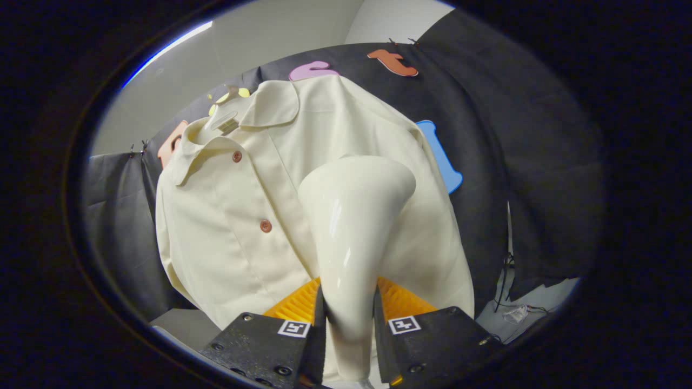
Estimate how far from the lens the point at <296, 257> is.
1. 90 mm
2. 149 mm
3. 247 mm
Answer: 2. 149 mm
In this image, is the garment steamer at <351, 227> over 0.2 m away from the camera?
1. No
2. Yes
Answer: 1. No
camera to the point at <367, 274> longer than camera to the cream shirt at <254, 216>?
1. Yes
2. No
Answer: 2. No
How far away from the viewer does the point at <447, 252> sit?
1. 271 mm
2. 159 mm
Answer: 2. 159 mm
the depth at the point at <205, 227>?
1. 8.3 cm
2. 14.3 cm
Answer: 2. 14.3 cm
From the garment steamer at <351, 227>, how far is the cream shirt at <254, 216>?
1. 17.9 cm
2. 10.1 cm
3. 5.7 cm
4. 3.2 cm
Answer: 2. 10.1 cm
